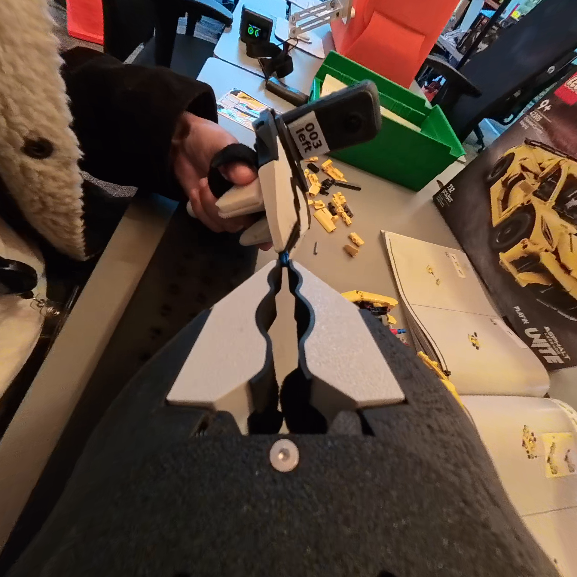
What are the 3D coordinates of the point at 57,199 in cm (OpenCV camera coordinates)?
(-16.7, -6.4, 17.5)

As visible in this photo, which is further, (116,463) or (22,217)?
(22,217)

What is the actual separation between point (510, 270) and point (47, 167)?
0.58 meters

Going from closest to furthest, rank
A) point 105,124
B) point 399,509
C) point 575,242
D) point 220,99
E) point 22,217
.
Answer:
point 399,509, point 22,217, point 105,124, point 575,242, point 220,99

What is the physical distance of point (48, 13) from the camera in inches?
4.70

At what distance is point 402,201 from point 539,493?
46.3 centimetres

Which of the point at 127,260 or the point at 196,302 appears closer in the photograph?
the point at 196,302

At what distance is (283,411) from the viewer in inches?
8.55

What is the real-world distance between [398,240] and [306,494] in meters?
0.43

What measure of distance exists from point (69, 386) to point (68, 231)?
0.12 meters

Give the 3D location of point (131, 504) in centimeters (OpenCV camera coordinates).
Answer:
(-2.8, 3.9, 4.3)

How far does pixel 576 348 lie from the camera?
1.096 feet

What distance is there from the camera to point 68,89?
0.722ft

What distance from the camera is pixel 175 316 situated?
0.21m

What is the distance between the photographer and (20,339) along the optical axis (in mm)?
193

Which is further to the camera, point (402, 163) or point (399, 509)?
point (402, 163)

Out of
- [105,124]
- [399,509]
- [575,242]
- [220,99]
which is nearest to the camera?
[399,509]

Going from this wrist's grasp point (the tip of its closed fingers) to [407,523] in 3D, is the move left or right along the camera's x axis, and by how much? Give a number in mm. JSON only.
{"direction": "right", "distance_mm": 21}

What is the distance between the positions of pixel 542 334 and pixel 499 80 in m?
1.12

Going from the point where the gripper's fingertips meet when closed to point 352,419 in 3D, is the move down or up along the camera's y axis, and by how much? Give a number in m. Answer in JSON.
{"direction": "down", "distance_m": 0.047}

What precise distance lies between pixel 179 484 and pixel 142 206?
0.31 meters

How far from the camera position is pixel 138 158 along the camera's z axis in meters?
0.24

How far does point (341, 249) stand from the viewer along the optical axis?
362 mm

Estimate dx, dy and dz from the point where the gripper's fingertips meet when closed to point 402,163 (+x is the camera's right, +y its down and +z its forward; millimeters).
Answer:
(228, -233, 331)

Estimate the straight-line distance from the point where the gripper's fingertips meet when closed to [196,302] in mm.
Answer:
112

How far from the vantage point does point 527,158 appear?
395 mm

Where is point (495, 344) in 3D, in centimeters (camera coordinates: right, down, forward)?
(28.5, 7.8, 33.3)
